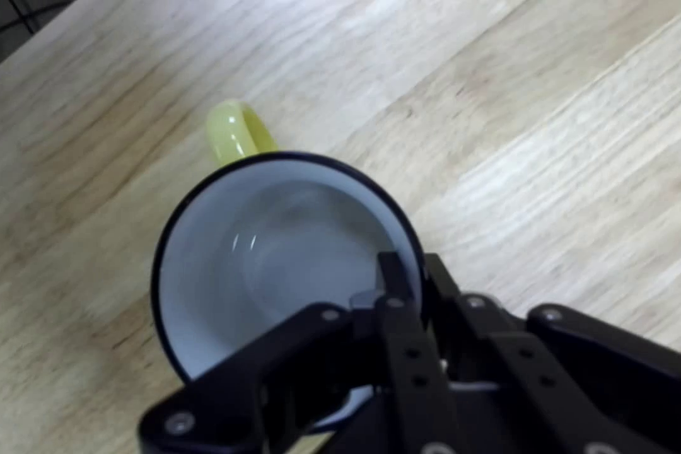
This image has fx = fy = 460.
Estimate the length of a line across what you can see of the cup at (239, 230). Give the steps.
Physical size ≈ 8.3 cm
Edges: (155, 258), (379, 186)
Size in the image = √((379 - 155)² + (258 - 186)²) = 235 px
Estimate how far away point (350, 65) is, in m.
0.234
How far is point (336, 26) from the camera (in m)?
0.232
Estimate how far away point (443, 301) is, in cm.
13.6
